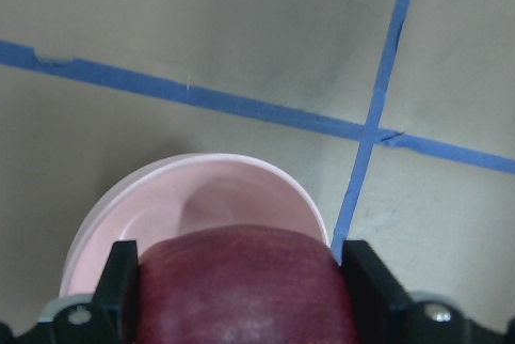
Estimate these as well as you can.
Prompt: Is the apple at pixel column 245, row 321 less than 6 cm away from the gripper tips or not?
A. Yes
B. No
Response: A

